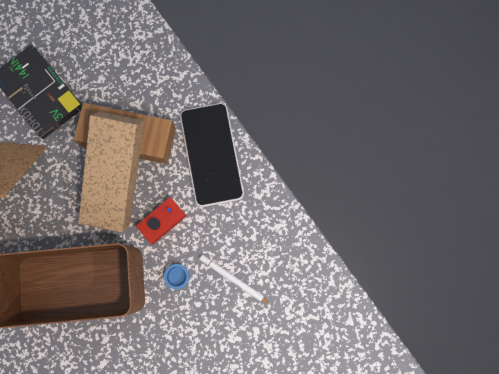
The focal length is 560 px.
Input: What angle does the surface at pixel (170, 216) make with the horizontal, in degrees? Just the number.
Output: 0
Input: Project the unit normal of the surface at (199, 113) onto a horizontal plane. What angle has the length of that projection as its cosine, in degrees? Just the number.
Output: 90
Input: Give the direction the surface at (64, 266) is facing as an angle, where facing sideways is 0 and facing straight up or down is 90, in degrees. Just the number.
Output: 90
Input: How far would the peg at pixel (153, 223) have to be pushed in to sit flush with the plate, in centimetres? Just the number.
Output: 0.6
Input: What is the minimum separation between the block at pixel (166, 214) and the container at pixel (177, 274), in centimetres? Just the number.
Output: 4.0
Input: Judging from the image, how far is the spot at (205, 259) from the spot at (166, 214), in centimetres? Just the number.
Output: 8.2
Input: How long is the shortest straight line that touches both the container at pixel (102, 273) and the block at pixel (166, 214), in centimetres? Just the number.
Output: 1.9
